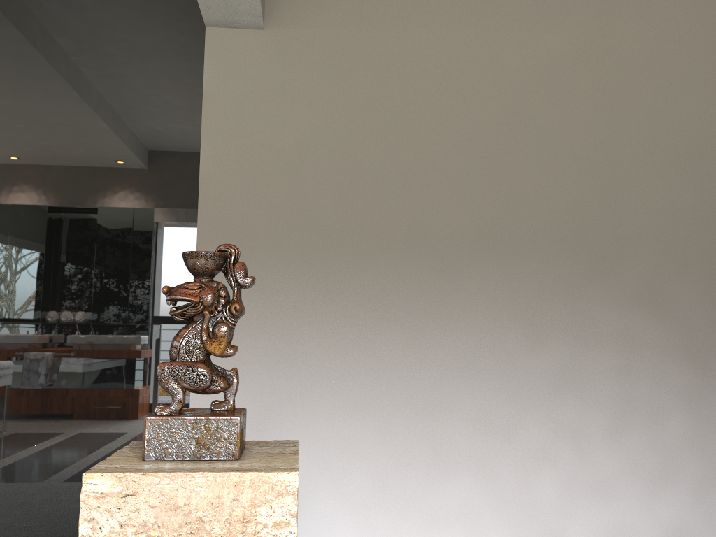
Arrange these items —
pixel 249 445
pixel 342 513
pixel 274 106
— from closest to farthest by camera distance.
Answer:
pixel 249 445, pixel 342 513, pixel 274 106

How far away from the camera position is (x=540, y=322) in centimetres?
285

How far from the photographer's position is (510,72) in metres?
2.98

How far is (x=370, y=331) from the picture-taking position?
2.78 metres

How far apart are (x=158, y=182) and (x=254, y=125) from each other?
0.50 meters

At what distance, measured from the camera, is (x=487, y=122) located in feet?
9.65

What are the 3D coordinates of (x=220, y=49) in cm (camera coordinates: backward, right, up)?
(-286, -63, 98)

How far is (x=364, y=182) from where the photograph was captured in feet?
9.36

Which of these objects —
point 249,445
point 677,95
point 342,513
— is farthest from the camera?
point 677,95

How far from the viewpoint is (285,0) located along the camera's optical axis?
292 centimetres

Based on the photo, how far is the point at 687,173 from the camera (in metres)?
3.00

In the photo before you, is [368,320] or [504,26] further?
[504,26]

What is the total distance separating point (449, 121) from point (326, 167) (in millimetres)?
622

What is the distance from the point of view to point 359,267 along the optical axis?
9.21 ft

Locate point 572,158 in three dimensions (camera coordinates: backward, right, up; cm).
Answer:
(-296, 102, 50)

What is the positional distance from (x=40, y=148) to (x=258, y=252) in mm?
1060

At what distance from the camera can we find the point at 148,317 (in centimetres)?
270

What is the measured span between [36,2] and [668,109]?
302 cm

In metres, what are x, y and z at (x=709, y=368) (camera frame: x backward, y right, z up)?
(-2.90, 1.64, -0.50)

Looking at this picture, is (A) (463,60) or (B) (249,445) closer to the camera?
(B) (249,445)

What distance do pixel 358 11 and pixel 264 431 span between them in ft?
6.50

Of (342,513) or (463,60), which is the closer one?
(342,513)

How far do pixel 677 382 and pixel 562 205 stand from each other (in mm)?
978
